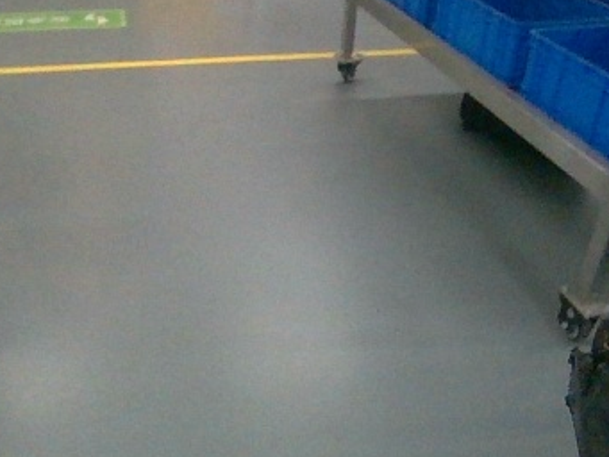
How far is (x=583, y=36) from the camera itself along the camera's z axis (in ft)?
5.847

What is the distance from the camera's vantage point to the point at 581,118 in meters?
1.590

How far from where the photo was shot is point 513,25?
1.766 metres

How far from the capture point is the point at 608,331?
98 mm

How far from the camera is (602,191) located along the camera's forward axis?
1484 millimetres
